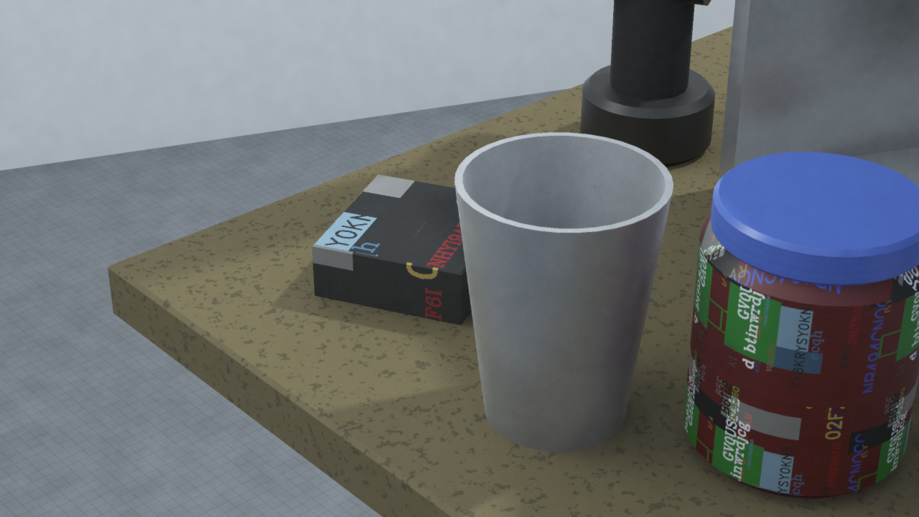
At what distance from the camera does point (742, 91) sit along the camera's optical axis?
31.22 inches

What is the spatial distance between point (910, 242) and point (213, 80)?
2515 mm

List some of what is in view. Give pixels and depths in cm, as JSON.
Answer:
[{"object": "cup", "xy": [560, 281], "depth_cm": 58.7}, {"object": "jar", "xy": [805, 324], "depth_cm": 56.8}]

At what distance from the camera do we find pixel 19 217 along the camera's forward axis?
2.77 metres

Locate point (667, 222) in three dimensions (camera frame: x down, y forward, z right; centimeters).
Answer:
(-1.8, 80.4, 10.5)

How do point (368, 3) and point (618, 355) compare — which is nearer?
point (618, 355)

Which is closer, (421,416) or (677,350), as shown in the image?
(421,416)

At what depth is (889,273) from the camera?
564 mm

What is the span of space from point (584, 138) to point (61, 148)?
7.999 ft

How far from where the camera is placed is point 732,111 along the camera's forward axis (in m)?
0.81

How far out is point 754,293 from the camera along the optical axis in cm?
57.2

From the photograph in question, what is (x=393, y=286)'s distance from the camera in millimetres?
722

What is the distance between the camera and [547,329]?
0.60 meters

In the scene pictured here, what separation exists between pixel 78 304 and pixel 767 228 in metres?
2.08

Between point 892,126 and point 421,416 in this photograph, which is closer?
point 421,416

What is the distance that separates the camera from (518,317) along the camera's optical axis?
0.60m

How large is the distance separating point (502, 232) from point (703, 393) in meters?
0.10

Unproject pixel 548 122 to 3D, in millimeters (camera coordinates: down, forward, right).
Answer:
(-78, 906, 51)
